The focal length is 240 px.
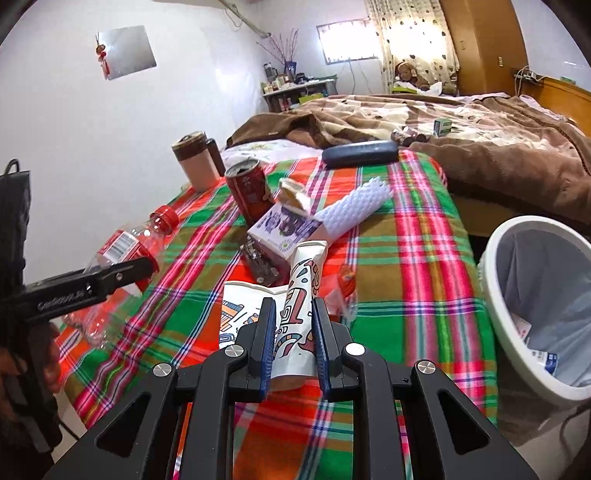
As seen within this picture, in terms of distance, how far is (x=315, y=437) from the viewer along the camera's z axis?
10.9 centimetres

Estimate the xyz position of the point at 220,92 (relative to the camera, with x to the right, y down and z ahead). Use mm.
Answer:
(-613, -1238, 1617)

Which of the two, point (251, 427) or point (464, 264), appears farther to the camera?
point (464, 264)

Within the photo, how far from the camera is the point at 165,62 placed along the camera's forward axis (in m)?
1.07

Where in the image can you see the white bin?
(498, 261)

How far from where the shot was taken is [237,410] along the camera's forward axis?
0.432 ft

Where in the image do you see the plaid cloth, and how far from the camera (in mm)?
[410,261], 204 mm

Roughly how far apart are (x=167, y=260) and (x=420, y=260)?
331 mm

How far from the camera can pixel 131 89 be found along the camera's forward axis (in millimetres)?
917

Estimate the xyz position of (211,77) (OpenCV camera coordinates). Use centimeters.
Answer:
(-66.3, -132.7, 148.6)

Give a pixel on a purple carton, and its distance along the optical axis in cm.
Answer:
(285, 228), 22.7 cm

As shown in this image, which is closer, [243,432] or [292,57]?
[243,432]

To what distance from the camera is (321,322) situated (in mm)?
94

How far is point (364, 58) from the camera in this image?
1952 mm

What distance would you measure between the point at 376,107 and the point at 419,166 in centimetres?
106.0

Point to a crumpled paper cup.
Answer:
[299,300]

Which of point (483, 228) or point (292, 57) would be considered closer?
point (483, 228)

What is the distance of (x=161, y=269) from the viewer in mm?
303

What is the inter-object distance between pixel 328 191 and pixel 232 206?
0.17m

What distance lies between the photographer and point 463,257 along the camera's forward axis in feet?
0.60

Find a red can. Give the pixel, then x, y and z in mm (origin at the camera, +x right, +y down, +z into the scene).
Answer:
[249, 192], at (-57, -59, 288)
